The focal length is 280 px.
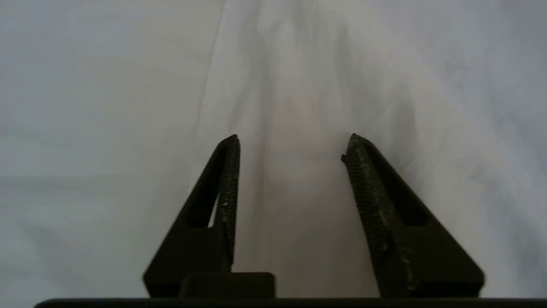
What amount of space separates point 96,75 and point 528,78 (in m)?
0.25

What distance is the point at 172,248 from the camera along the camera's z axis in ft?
0.26

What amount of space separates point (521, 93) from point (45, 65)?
10.82 inches

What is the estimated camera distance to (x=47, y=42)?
170 mm

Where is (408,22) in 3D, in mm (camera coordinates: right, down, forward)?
(79, -77, 159)

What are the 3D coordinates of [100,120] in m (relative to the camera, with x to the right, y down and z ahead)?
(-0.103, -0.020, 0.162)

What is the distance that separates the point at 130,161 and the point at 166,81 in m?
0.05

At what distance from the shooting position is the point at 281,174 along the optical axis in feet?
0.49

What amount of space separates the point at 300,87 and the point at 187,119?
6.9 cm

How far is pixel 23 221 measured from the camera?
15.2 centimetres

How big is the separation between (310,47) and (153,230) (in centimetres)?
13.8

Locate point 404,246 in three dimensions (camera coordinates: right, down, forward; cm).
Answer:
(3.9, 2.8, 8.2)

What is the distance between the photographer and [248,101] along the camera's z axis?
0.16 m

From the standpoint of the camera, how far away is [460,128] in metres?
0.15

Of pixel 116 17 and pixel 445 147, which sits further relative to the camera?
pixel 116 17

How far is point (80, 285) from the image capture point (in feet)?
0.48

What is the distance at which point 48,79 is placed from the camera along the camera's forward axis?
0.16 meters

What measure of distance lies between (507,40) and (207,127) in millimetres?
178

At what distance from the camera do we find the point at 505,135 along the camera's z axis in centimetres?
14.4
